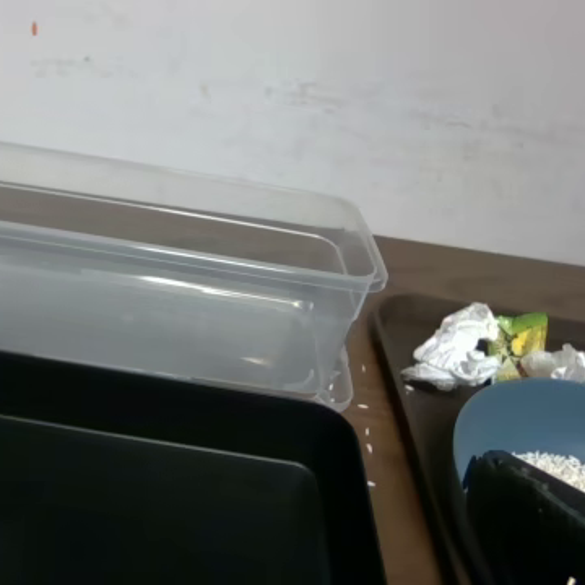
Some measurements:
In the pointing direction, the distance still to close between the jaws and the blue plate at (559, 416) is 19.4 centimeters.
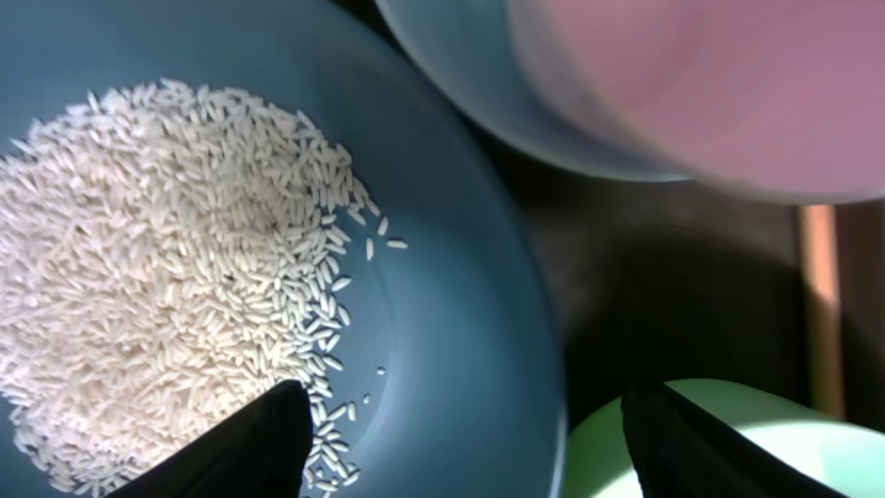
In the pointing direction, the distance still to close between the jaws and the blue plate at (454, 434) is 3.2 centimeters.
